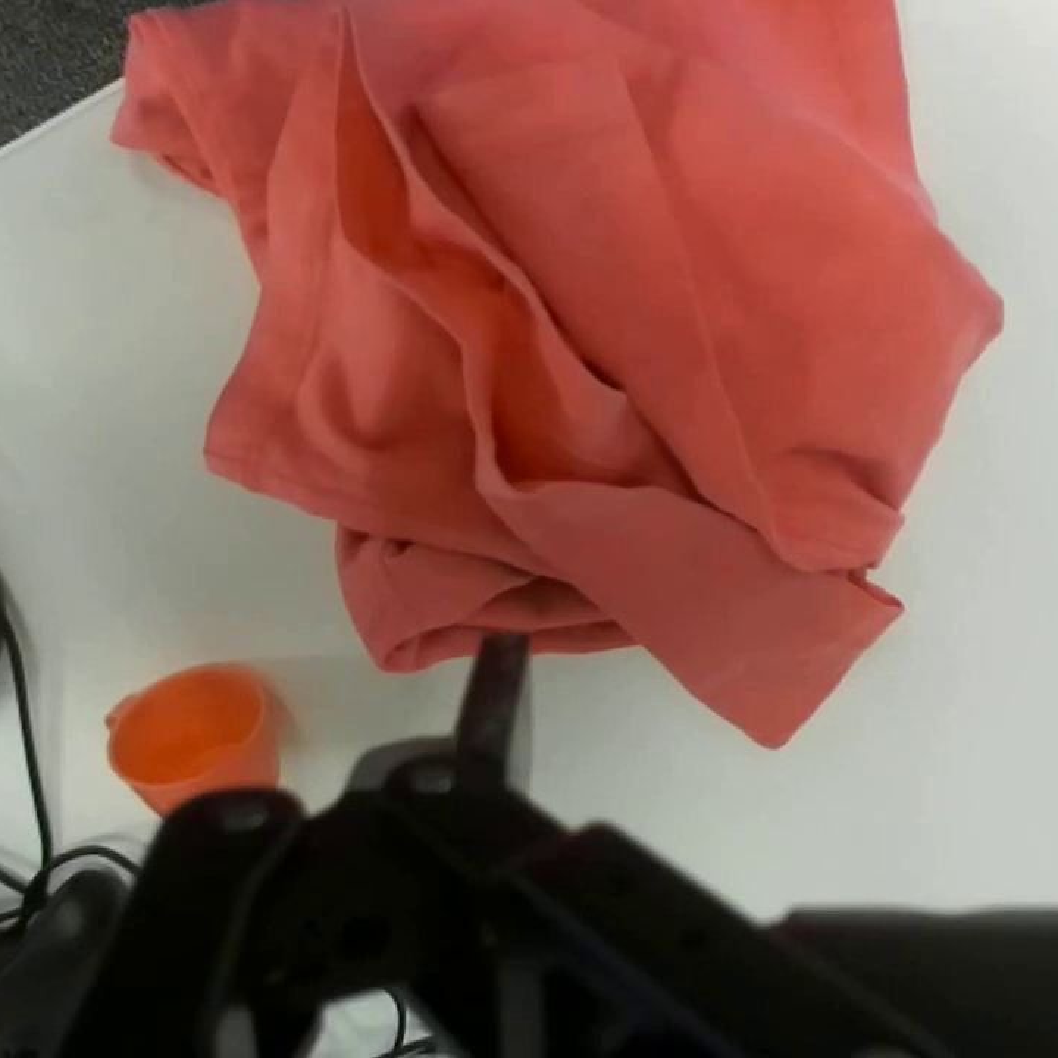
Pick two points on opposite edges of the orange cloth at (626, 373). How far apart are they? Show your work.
True span ≈ 19.0 cm
Edge pixels: (235, 373), (961, 373)
Span in pixels = 961 - 235 = 726 px
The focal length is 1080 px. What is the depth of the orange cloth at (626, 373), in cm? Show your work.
Depth = focal length · true span / span in pixels = 1080 · 19.0 / 726 = 28.3 cm
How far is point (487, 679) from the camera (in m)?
0.139
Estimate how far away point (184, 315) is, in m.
0.366
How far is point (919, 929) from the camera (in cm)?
9.5
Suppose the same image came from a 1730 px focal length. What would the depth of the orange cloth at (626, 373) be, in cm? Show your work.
Depth = focal length · true span / span in pixels = 1730 · 19.0 / 726 = 45.3 cm
